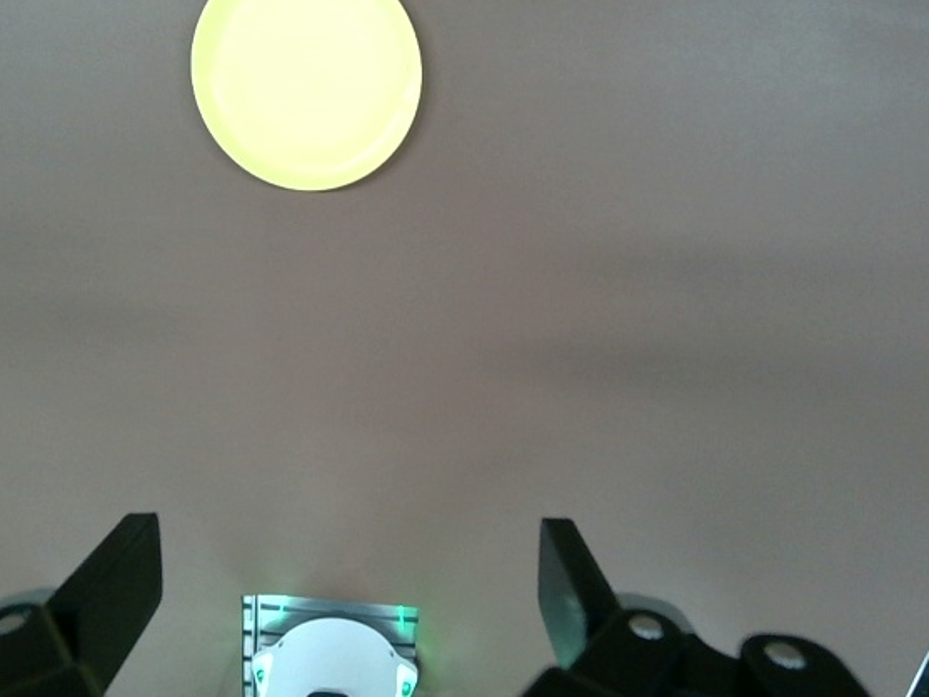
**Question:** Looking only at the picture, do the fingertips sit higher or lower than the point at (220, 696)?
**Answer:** higher

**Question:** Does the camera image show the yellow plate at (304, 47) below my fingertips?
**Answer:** no

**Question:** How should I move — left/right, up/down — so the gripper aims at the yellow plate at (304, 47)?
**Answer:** 6.2 cm left and 22.0 cm up

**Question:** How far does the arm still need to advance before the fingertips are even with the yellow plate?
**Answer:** ~38.5 cm

